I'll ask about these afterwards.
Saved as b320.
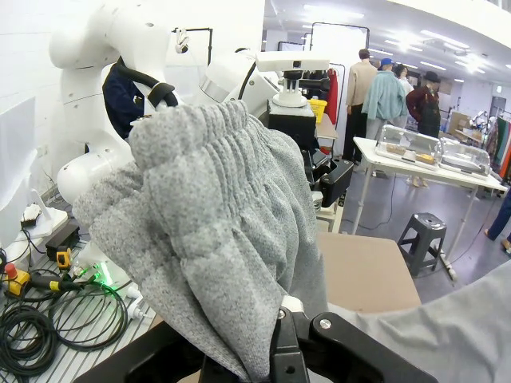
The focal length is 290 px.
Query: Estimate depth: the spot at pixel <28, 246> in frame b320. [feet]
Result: about 2.6 feet
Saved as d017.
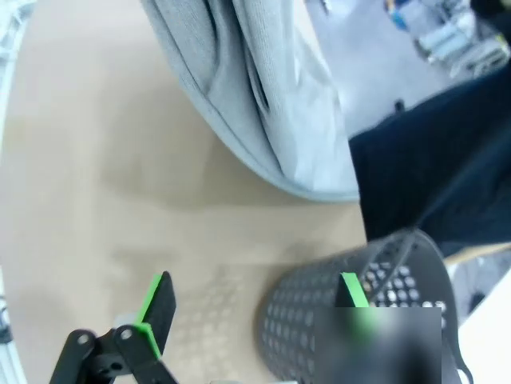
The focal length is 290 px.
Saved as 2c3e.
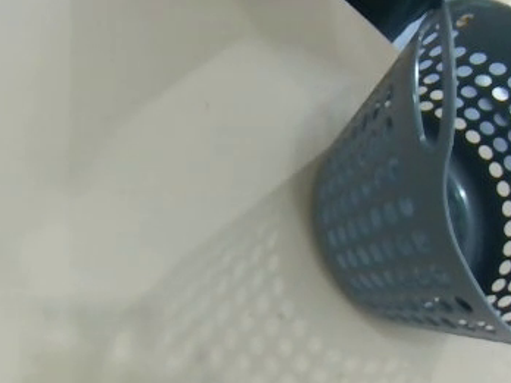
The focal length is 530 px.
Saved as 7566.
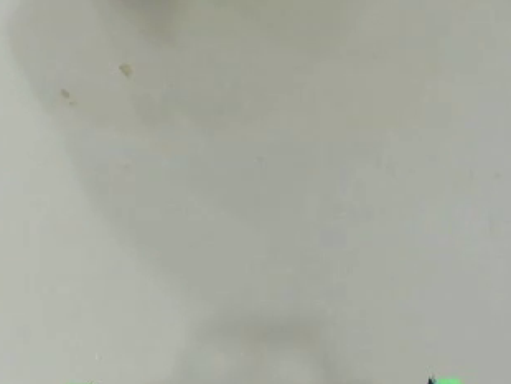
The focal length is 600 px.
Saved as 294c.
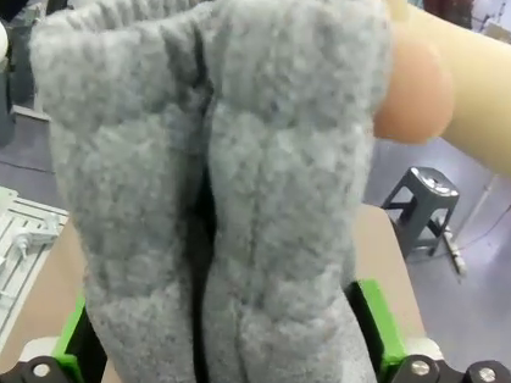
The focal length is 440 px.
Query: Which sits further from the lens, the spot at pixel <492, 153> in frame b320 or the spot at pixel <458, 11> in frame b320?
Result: the spot at pixel <492, 153> in frame b320
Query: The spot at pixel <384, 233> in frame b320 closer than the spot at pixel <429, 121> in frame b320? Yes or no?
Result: yes
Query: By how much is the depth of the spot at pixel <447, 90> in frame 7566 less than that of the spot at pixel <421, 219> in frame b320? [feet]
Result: 5.1 feet
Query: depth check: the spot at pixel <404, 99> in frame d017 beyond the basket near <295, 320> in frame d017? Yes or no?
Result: yes
